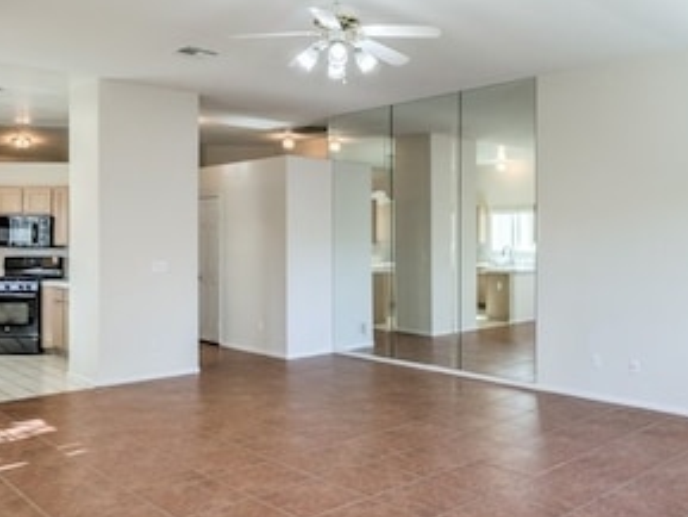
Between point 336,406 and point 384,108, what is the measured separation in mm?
4007

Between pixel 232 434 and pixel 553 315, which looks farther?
pixel 553 315

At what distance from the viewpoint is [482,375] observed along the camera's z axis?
7508 millimetres

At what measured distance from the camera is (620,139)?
6.18 meters

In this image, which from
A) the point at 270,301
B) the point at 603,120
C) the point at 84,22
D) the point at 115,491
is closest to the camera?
the point at 115,491

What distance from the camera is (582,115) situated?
21.2ft

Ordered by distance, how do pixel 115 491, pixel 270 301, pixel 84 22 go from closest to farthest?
pixel 115 491, pixel 84 22, pixel 270 301

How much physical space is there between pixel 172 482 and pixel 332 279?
513 cm

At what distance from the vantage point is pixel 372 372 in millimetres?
7890

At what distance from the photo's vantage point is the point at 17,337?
30.6 feet

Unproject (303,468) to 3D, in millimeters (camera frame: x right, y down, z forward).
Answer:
(-249, 1351, 4565)

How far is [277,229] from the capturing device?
893 centimetres

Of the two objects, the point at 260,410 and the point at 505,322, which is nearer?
the point at 260,410

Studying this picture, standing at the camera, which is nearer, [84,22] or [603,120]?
[84,22]

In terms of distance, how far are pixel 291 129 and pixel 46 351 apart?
4454 mm

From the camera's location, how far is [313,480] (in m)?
4.33

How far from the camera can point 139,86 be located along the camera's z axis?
7448 mm

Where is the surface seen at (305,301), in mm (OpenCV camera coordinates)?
(-448, 551, 8986)

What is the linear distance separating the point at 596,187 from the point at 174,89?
4.31 m

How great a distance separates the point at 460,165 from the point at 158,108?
3378mm

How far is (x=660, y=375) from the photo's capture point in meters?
5.88

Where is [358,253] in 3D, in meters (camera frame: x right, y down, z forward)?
(0.21, -0.04, 9.52)

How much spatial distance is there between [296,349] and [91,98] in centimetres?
360
